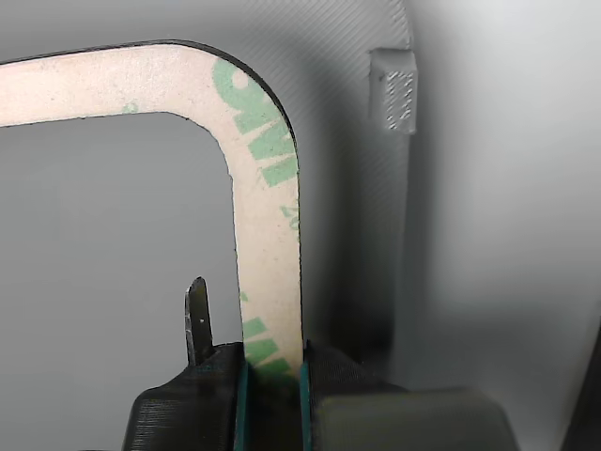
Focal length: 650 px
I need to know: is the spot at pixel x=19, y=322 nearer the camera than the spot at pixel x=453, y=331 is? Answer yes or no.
Yes.

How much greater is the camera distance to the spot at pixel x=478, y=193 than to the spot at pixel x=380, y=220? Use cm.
Around 4.8 cm.

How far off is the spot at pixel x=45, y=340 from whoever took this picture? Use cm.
Around 18.2 cm.

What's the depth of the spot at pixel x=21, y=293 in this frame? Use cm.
Around 17.5 cm.

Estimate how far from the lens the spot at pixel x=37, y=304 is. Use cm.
Around 17.6 cm.

